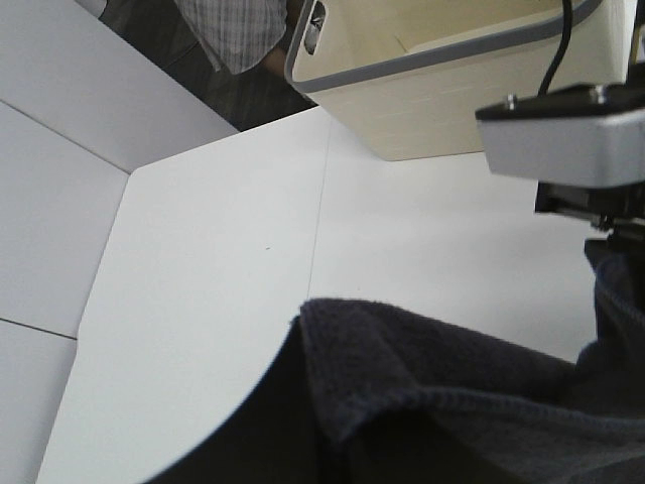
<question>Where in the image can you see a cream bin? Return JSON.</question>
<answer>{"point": [443, 81]}</answer>
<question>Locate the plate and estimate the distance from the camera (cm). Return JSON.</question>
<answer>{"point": null, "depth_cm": null}</answer>
